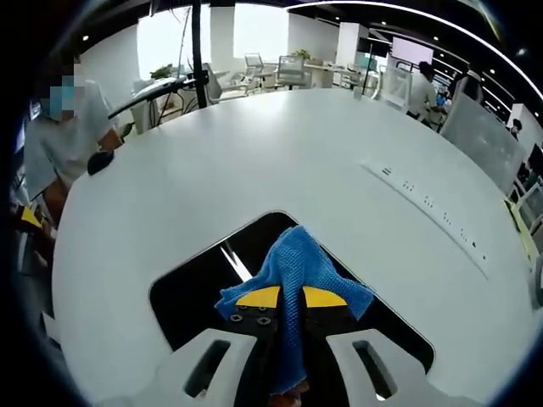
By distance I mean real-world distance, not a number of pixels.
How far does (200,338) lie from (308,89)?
0.823m

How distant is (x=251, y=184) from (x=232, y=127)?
0.194m

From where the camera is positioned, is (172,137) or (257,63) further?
(257,63)

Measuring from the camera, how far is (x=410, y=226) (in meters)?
0.184

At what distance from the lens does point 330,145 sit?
0.298 meters

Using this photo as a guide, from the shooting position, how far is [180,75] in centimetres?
38.0

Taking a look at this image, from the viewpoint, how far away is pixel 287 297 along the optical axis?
10.4 centimetres

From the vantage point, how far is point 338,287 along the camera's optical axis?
0.109 metres

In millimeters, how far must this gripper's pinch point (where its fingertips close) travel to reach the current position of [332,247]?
57

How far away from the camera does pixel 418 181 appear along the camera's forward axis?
0.812 ft

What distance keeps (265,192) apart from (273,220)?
4.8 cm

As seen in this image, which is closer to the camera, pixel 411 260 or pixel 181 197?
pixel 411 260

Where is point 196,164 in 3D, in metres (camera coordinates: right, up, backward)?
(-0.131, 0.065, -0.251)

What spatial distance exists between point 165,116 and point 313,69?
311.8cm

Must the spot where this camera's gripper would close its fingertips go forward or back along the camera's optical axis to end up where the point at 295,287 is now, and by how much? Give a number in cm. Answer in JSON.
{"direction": "back", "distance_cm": 1.8}

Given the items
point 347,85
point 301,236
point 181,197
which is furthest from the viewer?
point 347,85

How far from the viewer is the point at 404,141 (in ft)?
1.171

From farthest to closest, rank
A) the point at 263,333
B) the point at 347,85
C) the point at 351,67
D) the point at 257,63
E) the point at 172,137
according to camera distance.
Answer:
1. the point at 347,85
2. the point at 351,67
3. the point at 257,63
4. the point at 172,137
5. the point at 263,333

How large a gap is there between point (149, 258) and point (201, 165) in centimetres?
15.7

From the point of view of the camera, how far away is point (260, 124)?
0.351 m

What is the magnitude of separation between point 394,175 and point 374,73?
392.3cm

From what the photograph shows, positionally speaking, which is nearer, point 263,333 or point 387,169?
point 263,333

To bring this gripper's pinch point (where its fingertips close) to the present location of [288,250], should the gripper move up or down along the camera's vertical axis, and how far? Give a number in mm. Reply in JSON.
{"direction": "up", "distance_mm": 23}

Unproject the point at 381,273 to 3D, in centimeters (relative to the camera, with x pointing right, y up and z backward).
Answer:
(9.8, -6.5, -14.6)

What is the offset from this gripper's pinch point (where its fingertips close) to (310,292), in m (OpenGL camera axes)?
(0.007, 0.003, 0.027)

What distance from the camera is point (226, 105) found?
0.465 meters

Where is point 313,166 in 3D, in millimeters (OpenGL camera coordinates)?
(48, 58, -252)
